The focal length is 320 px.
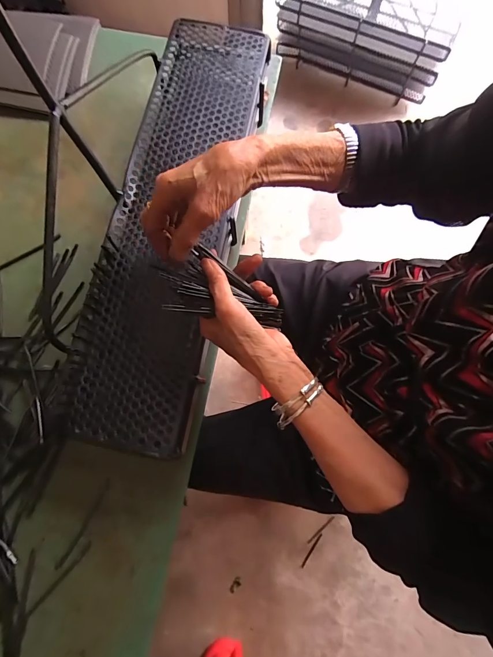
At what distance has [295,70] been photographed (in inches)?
53.57

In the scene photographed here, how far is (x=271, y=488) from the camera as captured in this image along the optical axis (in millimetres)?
493

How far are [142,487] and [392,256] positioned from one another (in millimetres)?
1053

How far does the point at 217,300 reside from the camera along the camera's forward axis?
12.72 inches

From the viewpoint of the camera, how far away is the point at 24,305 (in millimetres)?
477

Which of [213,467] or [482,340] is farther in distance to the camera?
[213,467]

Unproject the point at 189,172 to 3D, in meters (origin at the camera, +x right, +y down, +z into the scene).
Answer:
(-0.051, -0.140, 0.290)

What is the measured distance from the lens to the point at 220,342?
1.081 ft

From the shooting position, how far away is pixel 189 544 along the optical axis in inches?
36.52

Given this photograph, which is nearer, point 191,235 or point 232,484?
point 191,235

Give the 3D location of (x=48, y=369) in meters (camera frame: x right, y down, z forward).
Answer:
(-0.276, 0.057, 0.450)

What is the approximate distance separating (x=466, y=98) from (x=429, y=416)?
1.509 meters

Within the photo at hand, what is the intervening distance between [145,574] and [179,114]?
60.2 centimetres

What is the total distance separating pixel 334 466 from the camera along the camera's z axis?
295mm

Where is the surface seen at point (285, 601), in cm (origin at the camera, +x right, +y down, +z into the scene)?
(10.9, 76.7, 90.7)

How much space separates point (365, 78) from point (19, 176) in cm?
136.1

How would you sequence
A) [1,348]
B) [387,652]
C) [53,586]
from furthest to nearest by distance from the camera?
[387,652]
[1,348]
[53,586]

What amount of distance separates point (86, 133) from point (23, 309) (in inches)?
12.17

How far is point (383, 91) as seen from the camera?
132.6 centimetres

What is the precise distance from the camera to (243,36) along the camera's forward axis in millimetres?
474

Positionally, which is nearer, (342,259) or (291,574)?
(291,574)

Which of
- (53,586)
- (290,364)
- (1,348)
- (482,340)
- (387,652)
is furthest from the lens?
(387,652)

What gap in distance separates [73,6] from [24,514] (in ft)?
8.899
